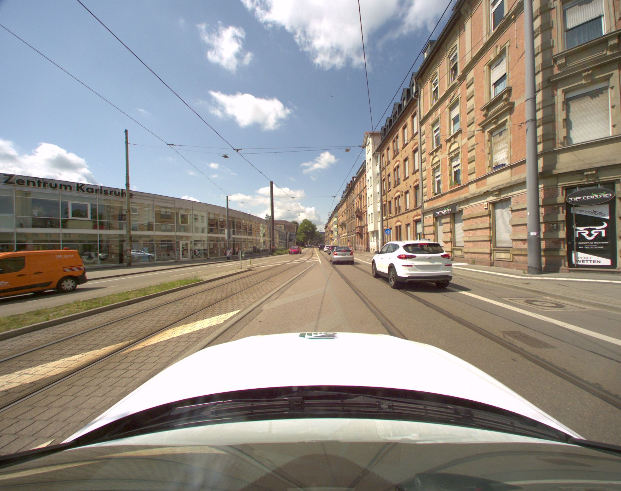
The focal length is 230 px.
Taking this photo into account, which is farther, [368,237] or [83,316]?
[368,237]

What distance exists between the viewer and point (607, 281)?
7.34 metres

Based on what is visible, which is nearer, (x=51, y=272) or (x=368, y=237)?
(x=51, y=272)

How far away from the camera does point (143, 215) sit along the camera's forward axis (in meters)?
23.8

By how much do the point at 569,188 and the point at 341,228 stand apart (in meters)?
69.8

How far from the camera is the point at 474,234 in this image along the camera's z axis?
44.7 feet

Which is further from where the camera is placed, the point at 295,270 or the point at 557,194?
the point at 295,270

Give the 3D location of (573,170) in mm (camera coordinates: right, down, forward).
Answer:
(9780, -2742, 8775)

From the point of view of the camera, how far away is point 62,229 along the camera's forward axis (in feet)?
61.3

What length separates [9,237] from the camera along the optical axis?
1760 cm

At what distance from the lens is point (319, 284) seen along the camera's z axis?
9.15 m

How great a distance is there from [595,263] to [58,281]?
68.9 feet

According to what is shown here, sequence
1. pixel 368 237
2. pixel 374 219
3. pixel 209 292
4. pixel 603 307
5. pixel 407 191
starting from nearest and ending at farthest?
pixel 603 307
pixel 209 292
pixel 407 191
pixel 374 219
pixel 368 237

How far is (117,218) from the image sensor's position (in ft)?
77.6

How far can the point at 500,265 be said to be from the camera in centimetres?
1193

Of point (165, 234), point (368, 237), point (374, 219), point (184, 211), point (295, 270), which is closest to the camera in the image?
point (295, 270)

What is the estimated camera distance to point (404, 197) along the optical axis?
79.3ft

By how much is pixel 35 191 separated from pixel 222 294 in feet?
71.2

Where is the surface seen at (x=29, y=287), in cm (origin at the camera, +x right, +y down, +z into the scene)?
(-1060, 157, 862)

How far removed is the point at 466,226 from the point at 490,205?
7.36ft

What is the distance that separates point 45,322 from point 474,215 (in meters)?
17.6

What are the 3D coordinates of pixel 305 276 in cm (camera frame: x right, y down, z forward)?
(-49, 158, 1145)

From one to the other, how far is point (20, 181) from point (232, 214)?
20.4 m
